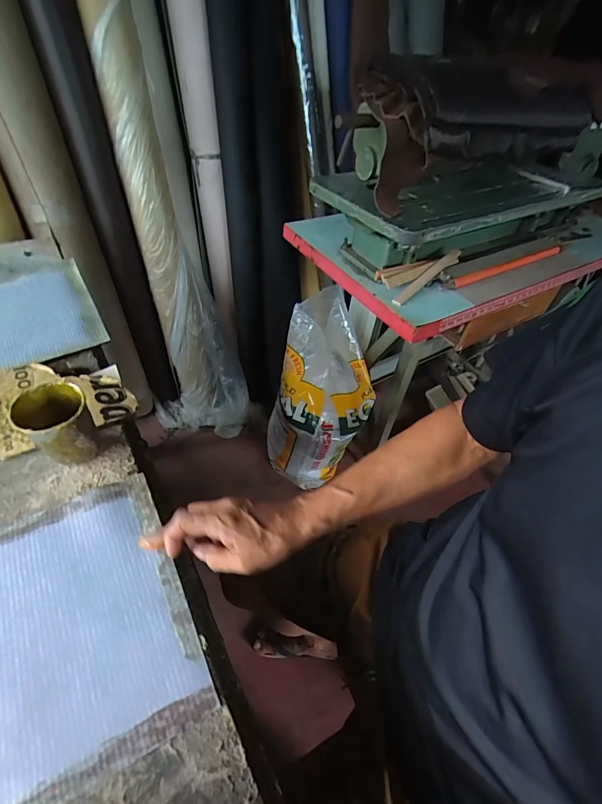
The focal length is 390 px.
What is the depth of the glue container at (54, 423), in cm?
43.3
